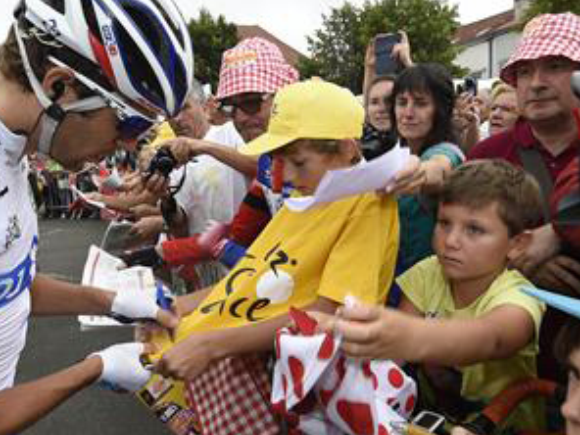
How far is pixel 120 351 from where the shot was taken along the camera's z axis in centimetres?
188

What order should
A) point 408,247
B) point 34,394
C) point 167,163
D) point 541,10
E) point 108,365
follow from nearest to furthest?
point 34,394, point 108,365, point 408,247, point 167,163, point 541,10

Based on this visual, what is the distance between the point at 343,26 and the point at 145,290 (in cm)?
4013

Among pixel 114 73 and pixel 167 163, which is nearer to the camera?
pixel 114 73

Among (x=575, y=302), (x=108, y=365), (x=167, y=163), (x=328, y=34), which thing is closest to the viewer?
(x=575, y=302)

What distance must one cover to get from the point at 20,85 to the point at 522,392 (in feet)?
6.07

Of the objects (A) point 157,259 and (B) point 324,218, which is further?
(A) point 157,259

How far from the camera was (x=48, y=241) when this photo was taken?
12.6 m

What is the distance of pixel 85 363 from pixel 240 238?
1.51 metres

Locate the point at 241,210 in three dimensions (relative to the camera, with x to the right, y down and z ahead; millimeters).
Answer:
(-297, -42, 3147)

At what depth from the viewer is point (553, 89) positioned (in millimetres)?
2669

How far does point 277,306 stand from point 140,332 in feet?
2.46

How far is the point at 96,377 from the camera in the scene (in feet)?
5.76

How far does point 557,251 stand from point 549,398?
0.55 m

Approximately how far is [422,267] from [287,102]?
0.90 meters

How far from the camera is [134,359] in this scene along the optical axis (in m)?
1.87

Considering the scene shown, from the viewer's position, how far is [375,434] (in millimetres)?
1301

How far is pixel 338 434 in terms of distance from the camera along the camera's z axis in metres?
1.53

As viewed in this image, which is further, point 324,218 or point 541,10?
point 541,10

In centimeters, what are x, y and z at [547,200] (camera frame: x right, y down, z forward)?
(126, -8, 256)

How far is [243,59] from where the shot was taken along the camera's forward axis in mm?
3917

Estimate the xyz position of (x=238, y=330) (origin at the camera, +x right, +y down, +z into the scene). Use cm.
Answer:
(-18, 40, 181)

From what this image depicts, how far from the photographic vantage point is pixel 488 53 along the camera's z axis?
184 ft
